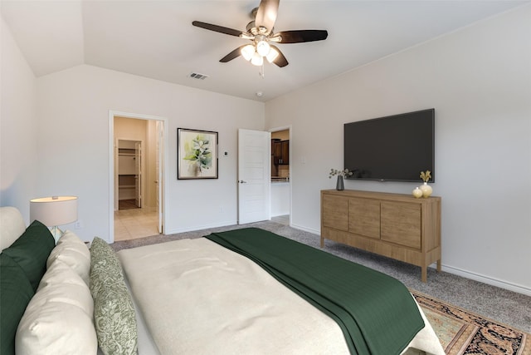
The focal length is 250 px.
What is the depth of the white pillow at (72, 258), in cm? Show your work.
Edge pixels: (48, 258), (89, 271)
Actual size: about 23.7 cm
Size in the image = sqrt((89 - 48)^2 + (271 - 258)^2) = 43 px
Depth = focal length * actual size / size in the image = 250 * 23.7 / 43 = 137.8 cm
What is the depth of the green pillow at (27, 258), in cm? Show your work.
Edge pixels: (36, 220), (2, 260)
Actual size: about 26.3 cm
Size in the image = sqrt((36 - 2)^2 + (260 - 220)^2) = 52 px
Depth = focal length * actual size / size in the image = 250 * 26.3 / 52 = 126.4 cm
